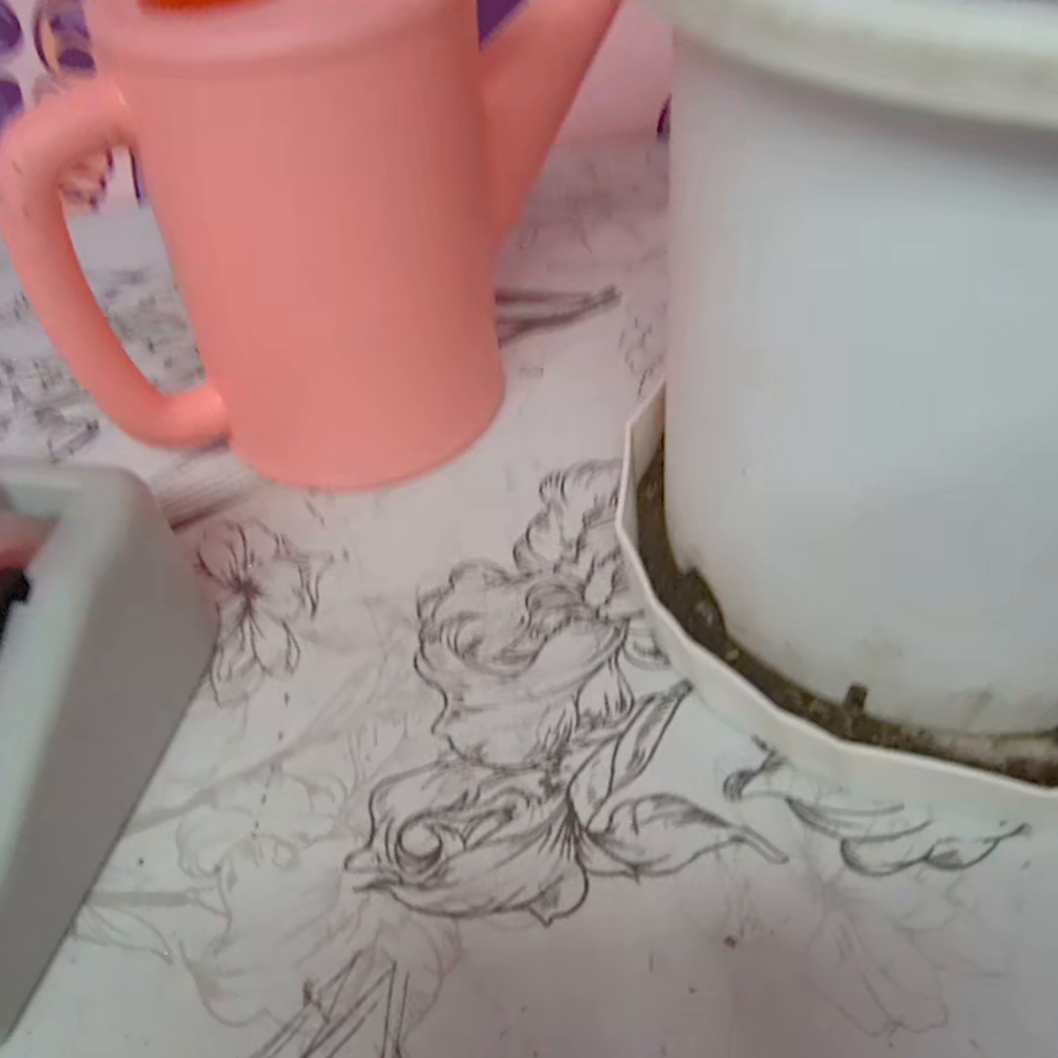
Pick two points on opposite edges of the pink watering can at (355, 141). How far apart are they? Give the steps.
True size ≈ 12.0 cm
Opposite edges: (94, 62), (530, 194)
Apparent size = √((530 − 94)² + (194 − 62)²) = 456 px
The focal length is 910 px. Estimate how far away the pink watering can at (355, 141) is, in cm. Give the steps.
Distance from the camera = focal length × true size ÷ apparent size = 910 × 12.0 ÷ 456 = 23.9 cm
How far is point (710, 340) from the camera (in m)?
0.177
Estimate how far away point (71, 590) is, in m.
0.192
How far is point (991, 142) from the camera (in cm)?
11.5
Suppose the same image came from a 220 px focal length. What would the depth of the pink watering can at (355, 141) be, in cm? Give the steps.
Distance from the camera = focal length × true size ÷ apparent size = 220 × 12.0 ÷ 456 = 5.8 cm
